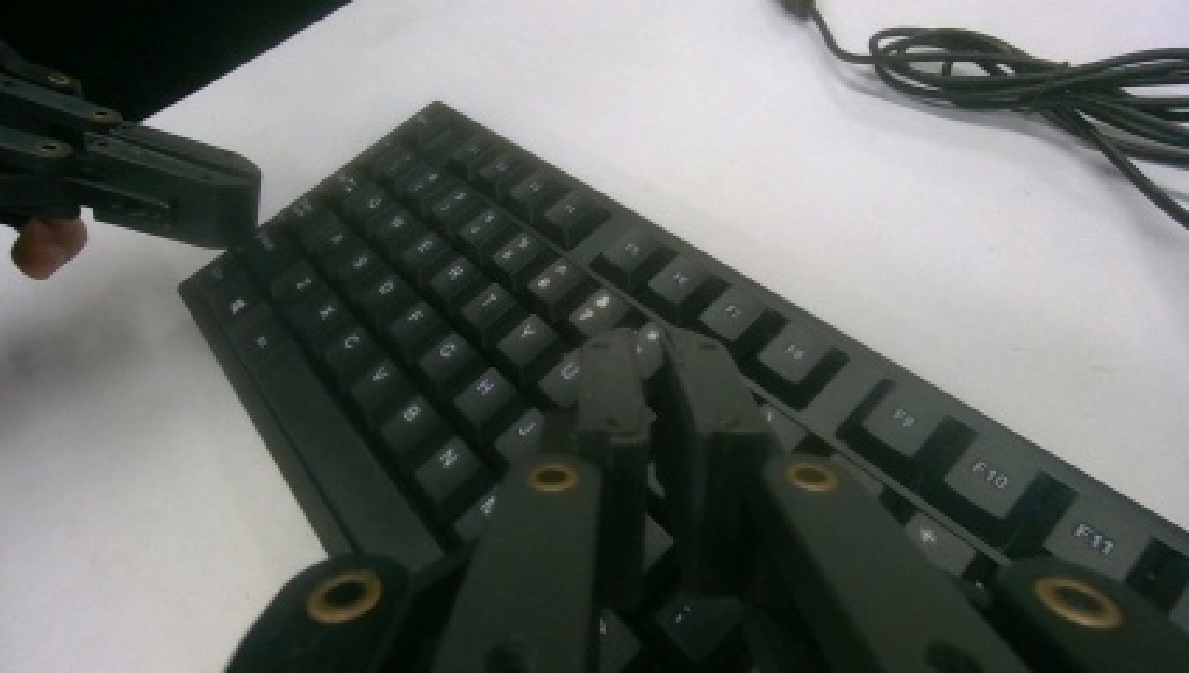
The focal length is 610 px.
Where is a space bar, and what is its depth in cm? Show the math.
Location: (374, 511)
Opposite edges: (317, 487), (370, 449)
Span in the image = √((370 − 317)² + (487 − 449)²) = 65 px
Physical span ≈ 1.7 cm
Distance = focal length × physical span ÷ span in the image = 610 × 1.7 ÷ 65 = 16.0 cm
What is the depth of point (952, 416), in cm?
13.1
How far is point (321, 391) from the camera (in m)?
0.18
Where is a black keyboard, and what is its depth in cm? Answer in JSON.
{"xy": [399, 315], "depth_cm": 18.7}
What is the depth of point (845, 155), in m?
0.22
